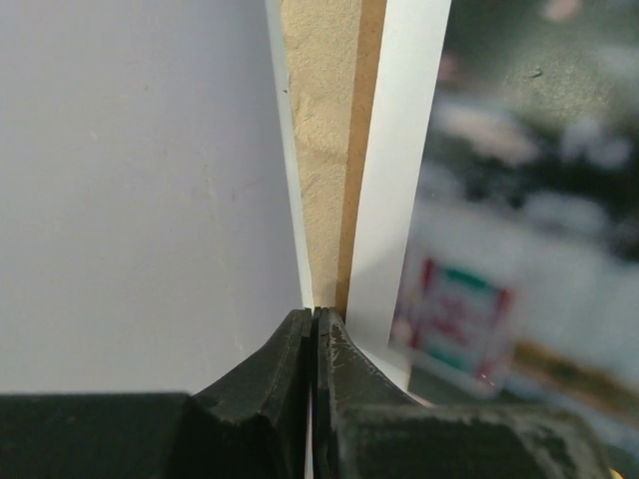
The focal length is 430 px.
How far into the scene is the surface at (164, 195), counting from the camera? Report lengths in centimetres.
15.3 cm.
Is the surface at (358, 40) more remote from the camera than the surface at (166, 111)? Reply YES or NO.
NO.
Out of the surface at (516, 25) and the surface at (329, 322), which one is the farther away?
The surface at (329, 322).
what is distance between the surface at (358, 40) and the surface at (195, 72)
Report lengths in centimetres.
6.1 cm.
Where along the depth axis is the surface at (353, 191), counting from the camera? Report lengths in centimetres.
13.2 cm.
